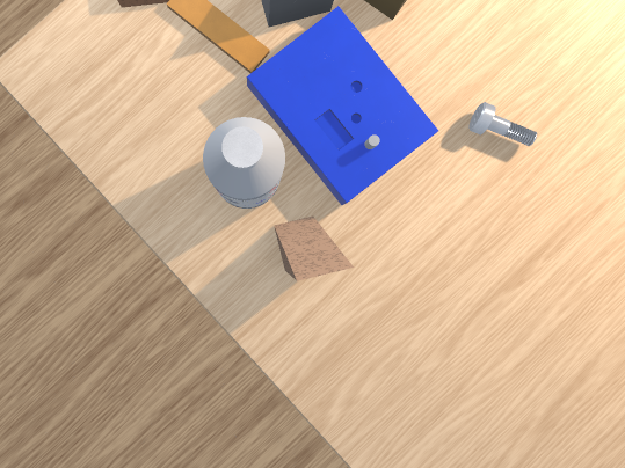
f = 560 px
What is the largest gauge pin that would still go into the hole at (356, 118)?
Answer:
1 centimeter.
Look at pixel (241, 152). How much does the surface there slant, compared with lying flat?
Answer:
0 degrees.
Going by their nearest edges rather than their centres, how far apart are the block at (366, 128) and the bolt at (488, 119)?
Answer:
4 centimeters.
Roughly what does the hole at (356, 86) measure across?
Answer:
1 centimeter.
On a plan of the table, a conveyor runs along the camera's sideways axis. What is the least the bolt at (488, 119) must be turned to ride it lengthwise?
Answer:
23 degrees.
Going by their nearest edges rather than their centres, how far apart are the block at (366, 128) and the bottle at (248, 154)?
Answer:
2 centimeters.
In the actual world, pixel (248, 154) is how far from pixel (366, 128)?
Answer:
18 centimeters.
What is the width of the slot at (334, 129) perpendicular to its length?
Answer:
2 centimeters.
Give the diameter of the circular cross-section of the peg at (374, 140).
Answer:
1 centimeter.
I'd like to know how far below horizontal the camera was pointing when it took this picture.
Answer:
84 degrees.
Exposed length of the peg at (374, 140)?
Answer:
2 centimeters.
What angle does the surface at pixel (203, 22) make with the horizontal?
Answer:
1 degree.
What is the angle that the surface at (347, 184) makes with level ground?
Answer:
0 degrees.
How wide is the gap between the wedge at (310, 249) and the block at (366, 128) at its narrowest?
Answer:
3 centimeters.
